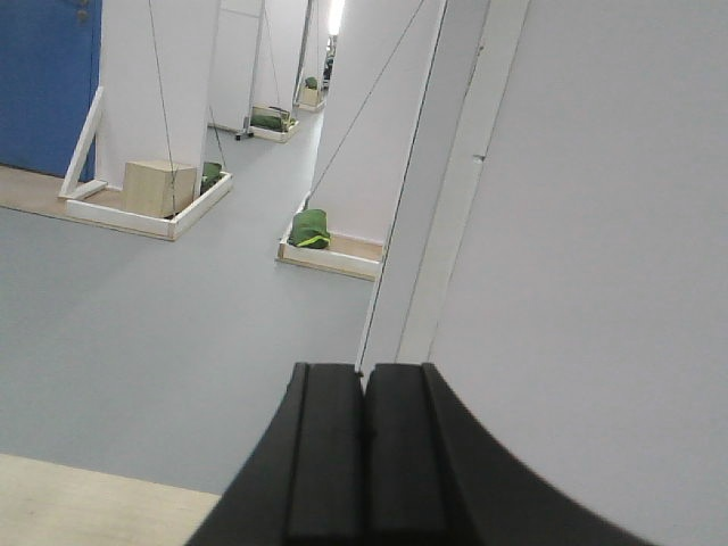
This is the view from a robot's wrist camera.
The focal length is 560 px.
Estimate, in the real 3D scene, the distance from point (57,257) to point (630,206). Answer in m.
approximately 2.383 metres

How far is point (630,206) from where the picture was taken? Answer in m.
approximately 0.491 metres

Give me the range from the camera to point (57,257). Answer in m.
approximately 2.365 metres

